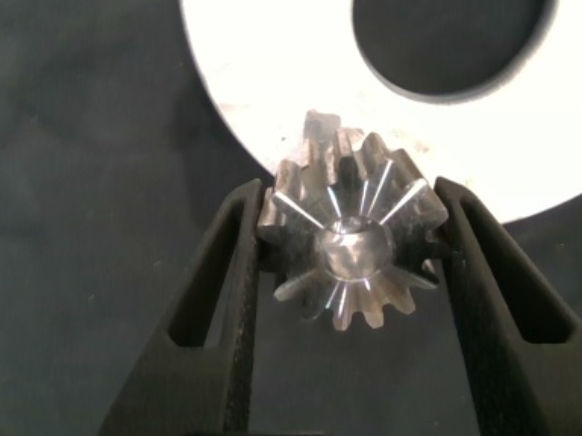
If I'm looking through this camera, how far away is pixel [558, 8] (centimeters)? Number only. 11.7
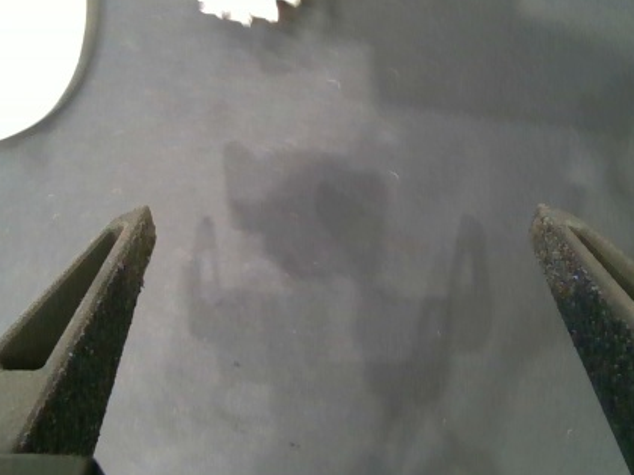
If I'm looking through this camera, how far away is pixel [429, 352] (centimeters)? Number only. 21.6
